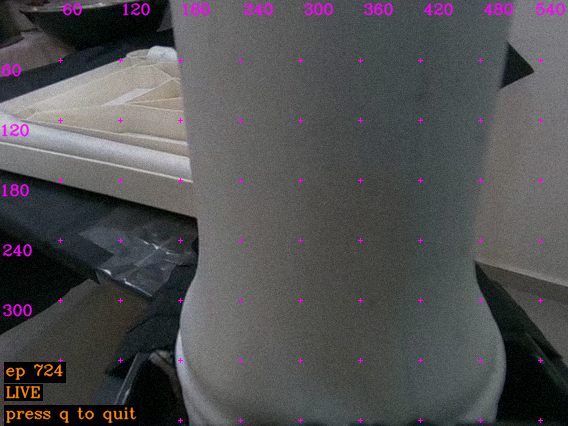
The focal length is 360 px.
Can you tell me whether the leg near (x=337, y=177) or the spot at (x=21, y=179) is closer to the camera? The leg near (x=337, y=177).
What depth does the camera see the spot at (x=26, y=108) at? Roughly 417 millimeters.
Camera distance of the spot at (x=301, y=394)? Roughly 59 millimeters.
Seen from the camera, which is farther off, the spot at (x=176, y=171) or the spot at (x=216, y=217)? The spot at (x=176, y=171).
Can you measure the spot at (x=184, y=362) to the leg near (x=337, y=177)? Roughly 42 millimeters.
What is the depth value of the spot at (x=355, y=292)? Roughly 56 millimeters.
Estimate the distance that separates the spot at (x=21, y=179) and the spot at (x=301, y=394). Roughly 413 millimeters.
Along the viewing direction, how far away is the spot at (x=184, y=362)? Roughly 64 millimeters.
